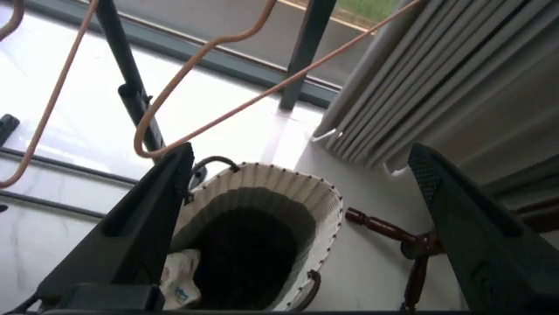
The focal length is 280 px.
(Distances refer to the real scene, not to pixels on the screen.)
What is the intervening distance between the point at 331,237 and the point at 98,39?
1.32 metres

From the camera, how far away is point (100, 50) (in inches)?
48.80

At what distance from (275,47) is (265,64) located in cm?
10.2

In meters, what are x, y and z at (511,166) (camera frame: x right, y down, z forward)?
(0.895, 0.037, 1.064)

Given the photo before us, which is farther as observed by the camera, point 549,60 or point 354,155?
point 354,155

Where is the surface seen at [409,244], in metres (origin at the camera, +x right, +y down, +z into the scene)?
(0.468, 0.311, 0.995)

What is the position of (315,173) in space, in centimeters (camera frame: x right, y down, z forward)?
(16.0, 6.9, 118.8)

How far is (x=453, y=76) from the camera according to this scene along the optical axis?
2.464ft

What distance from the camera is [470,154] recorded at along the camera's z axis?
3.520 feet

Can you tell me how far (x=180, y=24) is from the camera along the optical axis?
123.3 centimetres

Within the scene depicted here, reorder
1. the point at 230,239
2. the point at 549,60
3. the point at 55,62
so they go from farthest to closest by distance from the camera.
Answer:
the point at 55,62, the point at 230,239, the point at 549,60

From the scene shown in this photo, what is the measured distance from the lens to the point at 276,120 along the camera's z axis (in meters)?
1.28

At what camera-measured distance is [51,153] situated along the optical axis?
1.03 meters

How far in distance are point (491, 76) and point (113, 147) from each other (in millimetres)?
1279

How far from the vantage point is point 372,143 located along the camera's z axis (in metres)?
1.10

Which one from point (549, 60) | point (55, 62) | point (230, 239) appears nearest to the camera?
point (549, 60)

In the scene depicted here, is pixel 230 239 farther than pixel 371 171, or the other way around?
pixel 371 171

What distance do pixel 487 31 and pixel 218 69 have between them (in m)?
1.00

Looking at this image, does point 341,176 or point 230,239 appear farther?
point 341,176

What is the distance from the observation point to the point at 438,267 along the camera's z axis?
1144 millimetres

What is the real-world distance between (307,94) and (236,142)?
39.2 cm

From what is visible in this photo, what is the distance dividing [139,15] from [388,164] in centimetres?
127.9

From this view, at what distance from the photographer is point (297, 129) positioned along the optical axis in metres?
1.28
